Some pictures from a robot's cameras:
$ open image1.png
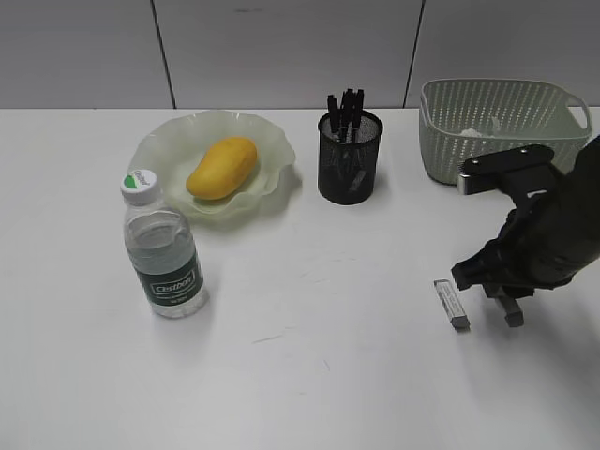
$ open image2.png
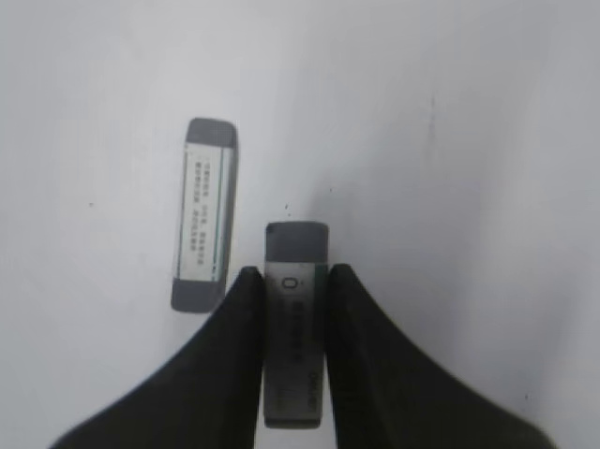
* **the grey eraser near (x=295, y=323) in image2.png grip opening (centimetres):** 1.2
